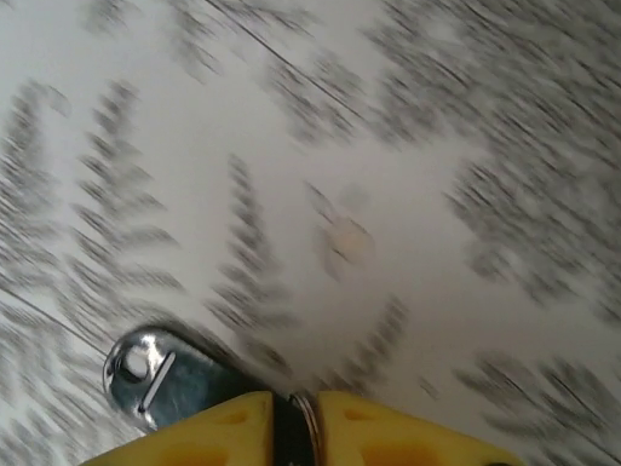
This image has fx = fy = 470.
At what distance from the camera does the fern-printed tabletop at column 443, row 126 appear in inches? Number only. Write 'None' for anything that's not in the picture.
3.7
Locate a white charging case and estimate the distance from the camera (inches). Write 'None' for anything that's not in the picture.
None
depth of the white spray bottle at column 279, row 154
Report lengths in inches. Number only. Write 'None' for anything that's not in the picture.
None
